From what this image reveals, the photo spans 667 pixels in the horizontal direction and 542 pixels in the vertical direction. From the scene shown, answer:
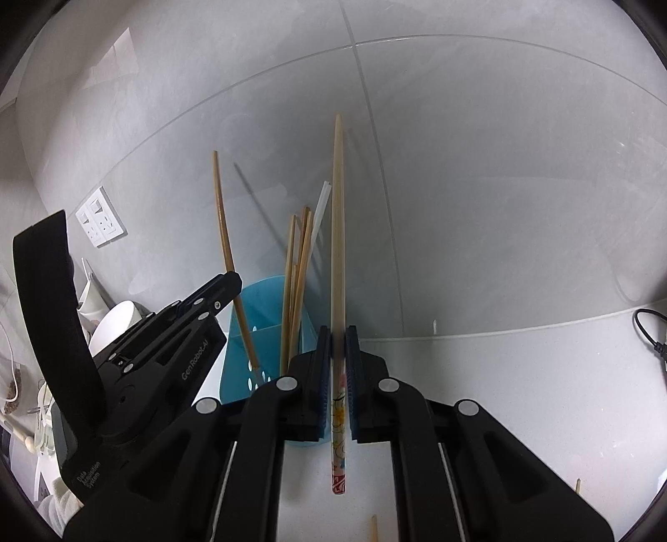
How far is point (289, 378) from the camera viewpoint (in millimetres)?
80

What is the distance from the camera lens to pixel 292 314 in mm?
226

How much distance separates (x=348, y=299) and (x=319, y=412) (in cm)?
22.7

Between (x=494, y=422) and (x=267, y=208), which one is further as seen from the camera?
(x=267, y=208)

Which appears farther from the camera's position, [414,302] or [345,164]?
[414,302]

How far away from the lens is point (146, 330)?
13.0 cm

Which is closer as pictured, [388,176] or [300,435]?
[300,435]

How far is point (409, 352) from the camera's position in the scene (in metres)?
0.321

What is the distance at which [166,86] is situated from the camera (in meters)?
0.148

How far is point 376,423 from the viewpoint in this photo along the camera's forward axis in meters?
0.067

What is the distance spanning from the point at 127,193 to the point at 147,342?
242 millimetres

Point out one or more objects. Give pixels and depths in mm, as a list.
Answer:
- white countertop (521, 396): 225 mm

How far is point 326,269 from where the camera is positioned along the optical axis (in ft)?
0.886

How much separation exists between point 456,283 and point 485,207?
9.2cm

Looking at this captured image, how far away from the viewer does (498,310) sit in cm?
26.8

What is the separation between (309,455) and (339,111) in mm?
344

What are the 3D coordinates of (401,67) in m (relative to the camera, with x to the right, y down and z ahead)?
(0.042, -0.140, 0.130)

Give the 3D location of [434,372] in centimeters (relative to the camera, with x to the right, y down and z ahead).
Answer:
(11.9, 12.6, 29.0)
